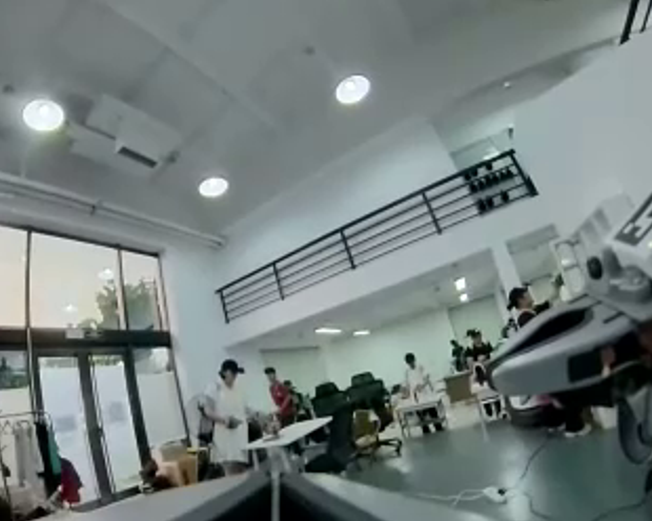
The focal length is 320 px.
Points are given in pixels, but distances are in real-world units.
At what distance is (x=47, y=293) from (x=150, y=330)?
1.90 meters

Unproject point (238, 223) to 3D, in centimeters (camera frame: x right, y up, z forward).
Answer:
(-188.8, 84.1, 682.8)

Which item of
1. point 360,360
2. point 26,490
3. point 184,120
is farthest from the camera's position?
point 360,360

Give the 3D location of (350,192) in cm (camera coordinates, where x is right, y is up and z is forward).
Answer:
(43.8, 122.3, 576.0)

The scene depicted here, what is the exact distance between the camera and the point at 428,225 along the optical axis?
4973 mm

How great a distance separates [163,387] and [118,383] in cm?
85.1

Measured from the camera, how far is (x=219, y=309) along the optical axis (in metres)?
6.43

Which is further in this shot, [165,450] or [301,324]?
[301,324]

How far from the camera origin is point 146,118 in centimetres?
400.6

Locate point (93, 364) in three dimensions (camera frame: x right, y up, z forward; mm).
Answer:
(-3498, -1485, 3828)

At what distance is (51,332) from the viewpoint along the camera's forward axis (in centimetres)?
340.7

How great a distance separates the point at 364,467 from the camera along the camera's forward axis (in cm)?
332.6

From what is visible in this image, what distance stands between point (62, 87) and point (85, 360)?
4040 mm

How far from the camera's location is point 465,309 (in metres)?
6.49

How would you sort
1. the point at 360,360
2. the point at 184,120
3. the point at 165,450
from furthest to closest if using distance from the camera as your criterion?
the point at 360,360, the point at 184,120, the point at 165,450

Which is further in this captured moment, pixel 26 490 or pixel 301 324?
pixel 301 324

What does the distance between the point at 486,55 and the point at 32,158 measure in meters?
7.55

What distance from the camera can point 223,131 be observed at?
5346mm

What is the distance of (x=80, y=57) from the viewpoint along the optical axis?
323.9 cm

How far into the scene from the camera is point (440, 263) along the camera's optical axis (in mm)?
4732

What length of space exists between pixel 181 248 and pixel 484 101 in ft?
21.83

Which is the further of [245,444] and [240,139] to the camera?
[240,139]

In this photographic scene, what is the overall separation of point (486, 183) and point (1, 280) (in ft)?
24.00
